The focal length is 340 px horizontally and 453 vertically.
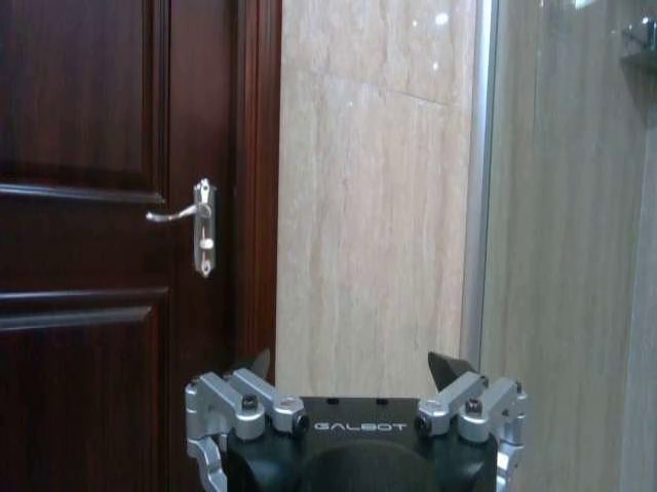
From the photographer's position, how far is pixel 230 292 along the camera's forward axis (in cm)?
67.8

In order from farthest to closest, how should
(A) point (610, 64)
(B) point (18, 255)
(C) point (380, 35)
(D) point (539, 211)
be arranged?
(A) point (610, 64) > (D) point (539, 211) > (C) point (380, 35) > (B) point (18, 255)

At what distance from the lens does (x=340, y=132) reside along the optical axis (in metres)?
0.68

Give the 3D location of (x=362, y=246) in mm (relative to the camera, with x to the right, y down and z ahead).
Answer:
(66, -5, 717)

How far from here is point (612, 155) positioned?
1088 millimetres

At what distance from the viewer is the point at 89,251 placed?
23.88 inches

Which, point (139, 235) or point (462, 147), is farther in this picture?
point (462, 147)

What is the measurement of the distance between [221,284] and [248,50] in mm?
345

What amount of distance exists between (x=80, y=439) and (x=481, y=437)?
74.1 cm

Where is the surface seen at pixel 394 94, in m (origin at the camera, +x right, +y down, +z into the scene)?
(0.137, -0.255, 0.733)

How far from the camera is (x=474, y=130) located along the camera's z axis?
82.1 centimetres

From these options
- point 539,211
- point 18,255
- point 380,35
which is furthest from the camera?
point 539,211

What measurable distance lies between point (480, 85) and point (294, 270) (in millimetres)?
570

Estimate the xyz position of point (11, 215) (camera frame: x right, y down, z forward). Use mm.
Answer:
(-541, -42, 562)

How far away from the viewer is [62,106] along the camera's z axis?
1.934 ft

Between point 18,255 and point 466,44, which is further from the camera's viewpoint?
point 466,44

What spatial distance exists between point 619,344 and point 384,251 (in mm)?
994

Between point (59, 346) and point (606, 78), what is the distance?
1.54m

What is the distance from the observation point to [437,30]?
2.532ft

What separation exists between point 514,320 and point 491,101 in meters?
0.42

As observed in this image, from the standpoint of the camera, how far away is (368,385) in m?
0.74

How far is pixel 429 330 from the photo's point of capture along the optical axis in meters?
0.80
